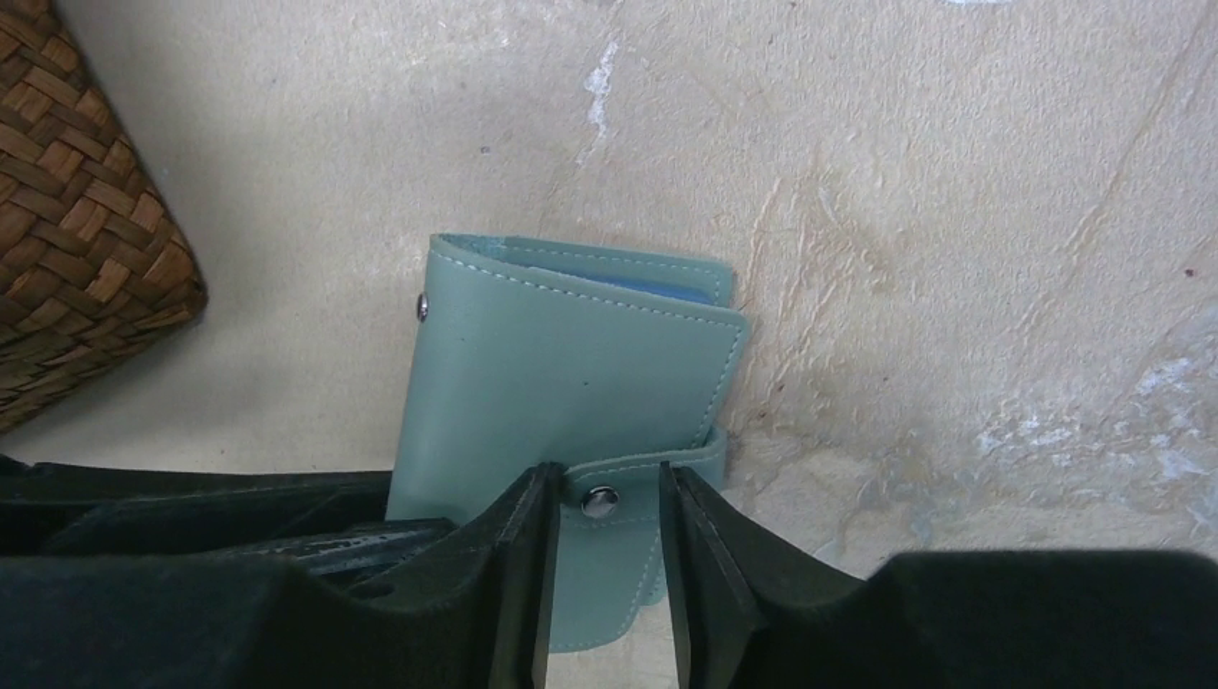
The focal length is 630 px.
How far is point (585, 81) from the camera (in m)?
0.16
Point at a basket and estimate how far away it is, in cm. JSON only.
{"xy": [104, 290], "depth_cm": 17.9}
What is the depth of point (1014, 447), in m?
0.15
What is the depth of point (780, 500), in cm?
16.9
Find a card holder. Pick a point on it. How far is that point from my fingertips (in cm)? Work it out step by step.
Where the fingertips would meet: pixel (610, 505), depth ≈ 14.6 cm
Card holder: pixel (580, 340), depth ≈ 13.6 cm
Ahead = object depth - fingertip depth = 13.6 - 14.6 = -1.0 cm
Right of the fingertips ≈ -0.6 cm
Down from the fingertips ≈ -3.8 cm
Total distance = √(ahead² + right² + down²) = √((-1.0)² + (-0.6)² + (-3.8)²) = 4.0 cm
